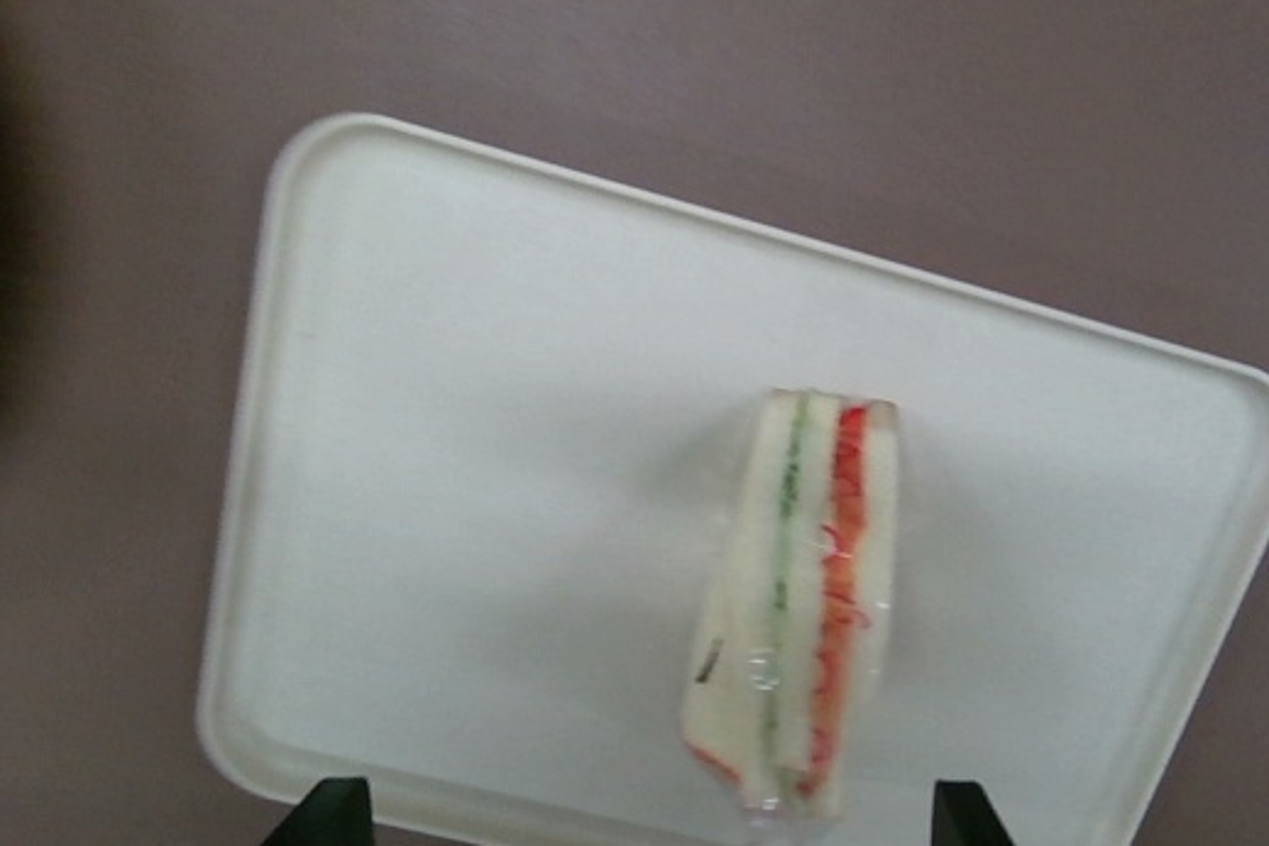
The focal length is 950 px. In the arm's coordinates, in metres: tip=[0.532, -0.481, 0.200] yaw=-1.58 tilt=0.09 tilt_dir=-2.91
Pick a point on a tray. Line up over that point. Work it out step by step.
Tray: pixel (482, 453)
Spot straight below the gripper: (683, 495)
Offset right in the image ≈ -0.074 m
Offset up in the image ≈ 0.017 m
Image right, in the arm's axes = (cos(yaw), sin(yaw)) = (cos(-1.58), sin(-1.58)) = (-0.009, -1.000)
Image up, in the arm's axes = (-sin(yaw), cos(yaw)) = (1.000, -0.009)
Move = offset right × image right + offset up × image up = -0.074 × (-0.009, -1.000) + 0.017 × (1.000, -0.009) = (0.018, 0.074) m
Goal = tip + move = (0.532, -0.481) + (0.018, 0.074) = (0.550, -0.407) m
Distance to move = √(0.018² + 0.074²) = 0.076 m
Lined up before moving (within 0.02 m)? 0.076 ≥ 0.02, so no
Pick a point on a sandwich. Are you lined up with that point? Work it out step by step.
Sandwich: pixel (798, 610)
Spot straight below the gripper: (683, 495)
Offset right in the image ≈ 0.036 m
Offset up in the image ≈ -0.018 m
Image right, in the arm's axes = (cos(yaw), sin(yaw)) = (cos(-1.58), sin(-1.58)) = (-0.009, -1.000)
Image up, in the arm's axes = (-sin(yaw), cos(yaw)) = (1.000, -0.009)
Move = offset right × image right + offset up × image up = 0.036 × (-0.009, -1.000) + (-0.018) × (1.000, -0.009) = (-0.018, -0.036) m
Goal = tip + move = (0.532, -0.481) + (-0.018, -0.036) = (0.514, -0.517) m
Distance to move = √((-0.018)² + (-0.036)²) = 0.040 m
Lined up (within 0.02 m)? 0.040 ≥ 0.02, so no
